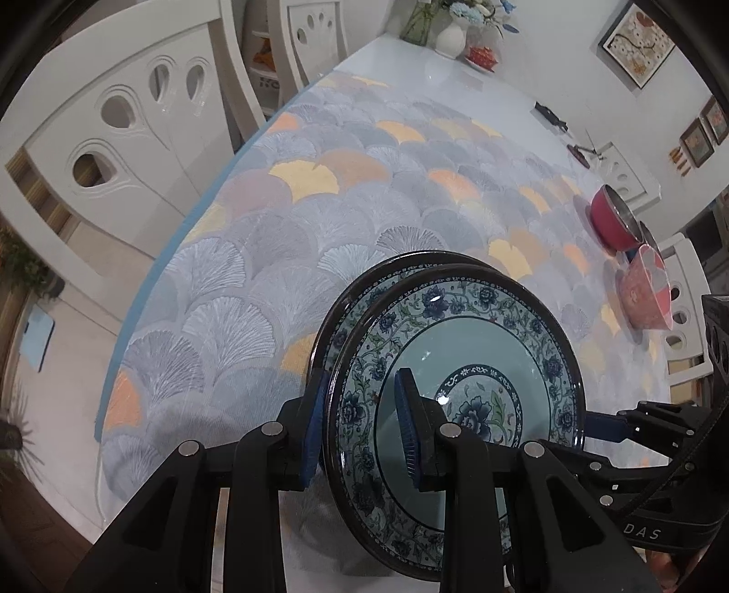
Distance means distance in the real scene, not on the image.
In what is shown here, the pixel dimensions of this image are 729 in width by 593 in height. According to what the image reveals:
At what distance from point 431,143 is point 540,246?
0.537 feet

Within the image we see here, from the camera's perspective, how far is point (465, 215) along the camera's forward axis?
23.0 cm

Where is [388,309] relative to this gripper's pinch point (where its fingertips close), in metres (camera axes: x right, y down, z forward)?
(0.013, -0.033, 0.001)

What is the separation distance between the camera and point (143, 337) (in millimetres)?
124

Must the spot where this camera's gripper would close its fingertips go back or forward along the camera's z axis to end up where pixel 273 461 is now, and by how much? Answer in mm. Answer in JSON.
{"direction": "back", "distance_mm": 65}

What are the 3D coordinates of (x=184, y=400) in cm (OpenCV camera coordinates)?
(-9.3, 5.0, 12.1)

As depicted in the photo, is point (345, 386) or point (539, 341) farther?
point (539, 341)

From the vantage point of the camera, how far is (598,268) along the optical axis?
0.283 m

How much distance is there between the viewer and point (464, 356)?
0.144 metres

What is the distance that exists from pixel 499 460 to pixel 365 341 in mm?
76

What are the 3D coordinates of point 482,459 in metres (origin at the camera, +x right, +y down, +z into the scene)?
(0.031, 0.040, 0.060)

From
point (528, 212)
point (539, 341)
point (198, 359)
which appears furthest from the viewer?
point (528, 212)

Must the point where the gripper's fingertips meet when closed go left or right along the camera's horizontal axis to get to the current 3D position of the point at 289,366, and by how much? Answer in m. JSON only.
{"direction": "left", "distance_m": 0.039}

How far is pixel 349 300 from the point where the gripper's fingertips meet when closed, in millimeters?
38

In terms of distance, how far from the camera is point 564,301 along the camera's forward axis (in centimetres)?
22.9

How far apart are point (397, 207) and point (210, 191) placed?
0.145 meters

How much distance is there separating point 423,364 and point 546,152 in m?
0.571

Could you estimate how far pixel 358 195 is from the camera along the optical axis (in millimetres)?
206

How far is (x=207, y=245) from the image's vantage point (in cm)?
15.8

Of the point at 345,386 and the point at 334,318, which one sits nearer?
the point at 345,386

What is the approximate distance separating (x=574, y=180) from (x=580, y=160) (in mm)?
231

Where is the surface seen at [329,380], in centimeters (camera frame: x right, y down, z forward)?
(-1.3, 3.0, 10.8)

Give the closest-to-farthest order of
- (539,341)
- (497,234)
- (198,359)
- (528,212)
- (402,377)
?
(402,377), (198,359), (539,341), (497,234), (528,212)

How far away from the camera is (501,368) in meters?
0.147

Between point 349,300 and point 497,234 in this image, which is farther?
point 497,234

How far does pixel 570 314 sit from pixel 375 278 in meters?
0.219

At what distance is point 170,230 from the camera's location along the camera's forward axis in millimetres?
262
